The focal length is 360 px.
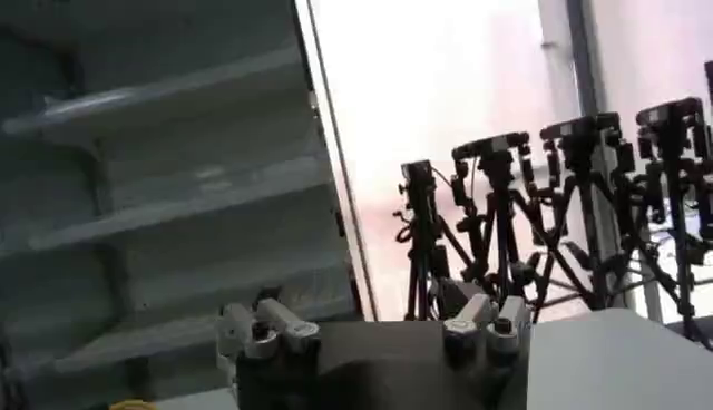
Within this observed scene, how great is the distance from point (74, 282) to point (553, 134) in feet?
5.534

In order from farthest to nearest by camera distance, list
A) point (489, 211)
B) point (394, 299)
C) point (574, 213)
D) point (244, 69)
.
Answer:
1. point (394, 299)
2. point (574, 213)
3. point (489, 211)
4. point (244, 69)

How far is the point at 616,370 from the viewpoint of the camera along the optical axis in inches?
16.17

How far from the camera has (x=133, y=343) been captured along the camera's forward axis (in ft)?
3.438

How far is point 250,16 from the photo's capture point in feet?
4.516

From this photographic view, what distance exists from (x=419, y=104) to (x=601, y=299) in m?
1.015

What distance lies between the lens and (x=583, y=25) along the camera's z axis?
1604 millimetres

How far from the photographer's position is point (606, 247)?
3.872 ft

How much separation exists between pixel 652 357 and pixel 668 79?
5.822ft

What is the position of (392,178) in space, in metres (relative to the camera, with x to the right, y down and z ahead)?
(0.144, -0.133, 1.570)

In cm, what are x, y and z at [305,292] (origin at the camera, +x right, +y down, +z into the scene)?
(-16.9, 26.0, 114.9)

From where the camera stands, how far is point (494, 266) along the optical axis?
118.2 centimetres

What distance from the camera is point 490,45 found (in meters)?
1.601

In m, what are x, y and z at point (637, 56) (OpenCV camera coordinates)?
(1.254, -0.690, 1.614)

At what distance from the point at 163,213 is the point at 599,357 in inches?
40.62

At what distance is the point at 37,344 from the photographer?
1005mm

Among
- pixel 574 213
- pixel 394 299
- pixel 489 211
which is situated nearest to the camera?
pixel 489 211

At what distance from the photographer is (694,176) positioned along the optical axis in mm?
1122

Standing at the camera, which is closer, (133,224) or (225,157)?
(133,224)

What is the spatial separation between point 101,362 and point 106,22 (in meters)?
1.193

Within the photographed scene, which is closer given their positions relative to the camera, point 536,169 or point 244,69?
point 244,69

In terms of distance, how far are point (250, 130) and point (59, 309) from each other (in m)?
0.829
